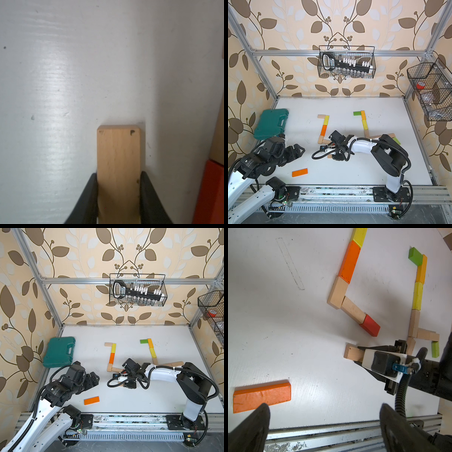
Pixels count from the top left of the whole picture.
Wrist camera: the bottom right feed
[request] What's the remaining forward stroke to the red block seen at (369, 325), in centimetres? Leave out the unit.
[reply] 23.7
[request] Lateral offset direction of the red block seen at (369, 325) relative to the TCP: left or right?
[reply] right
